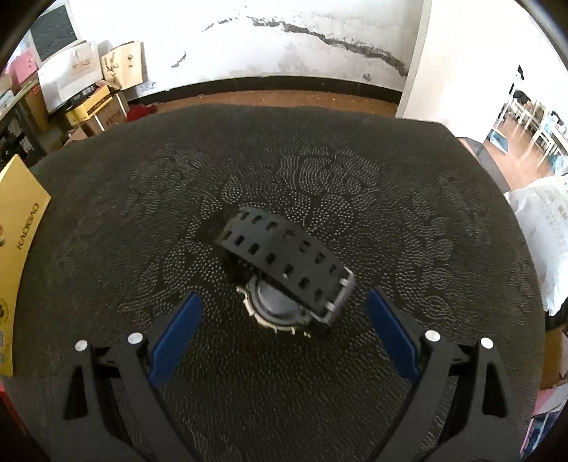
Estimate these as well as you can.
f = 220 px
between pixel (x=330, y=130) and the black watch seen at (x=284, y=274) which is further from camera
=> Looks like pixel (x=330, y=130).
How much more remote from the camera is pixel (x=209, y=112) than pixel (x=285, y=352) in mm?
=> About 132 mm further away.
Pixel (x=203, y=250) vs pixel (x=289, y=268), which is nearer the lens?
=> It's pixel (x=289, y=268).
Which is at less depth: pixel (x=381, y=371) or pixel (x=309, y=307)?
=> The nearer one is pixel (x=309, y=307).
The black watch seen at (x=284, y=274) to pixel (x=203, y=250), how far in mm?
=> It comes to 92 mm.
Determine the distance from pixel (x=289, y=268) to pixel (x=330, y=130). [mm]
=> I'd say 195 mm.
